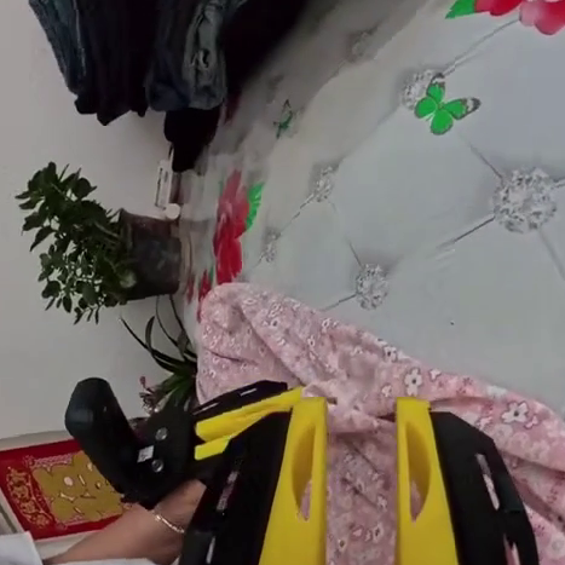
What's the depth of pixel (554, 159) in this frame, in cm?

13.1 centimetres

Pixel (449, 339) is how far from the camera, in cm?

17.4 centimetres

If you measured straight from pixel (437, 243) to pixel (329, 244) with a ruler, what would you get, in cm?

12.0 centimetres

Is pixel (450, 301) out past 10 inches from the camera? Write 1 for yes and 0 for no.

0

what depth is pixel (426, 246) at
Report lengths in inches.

7.9 inches

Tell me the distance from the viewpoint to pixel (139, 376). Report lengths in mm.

1404 millimetres

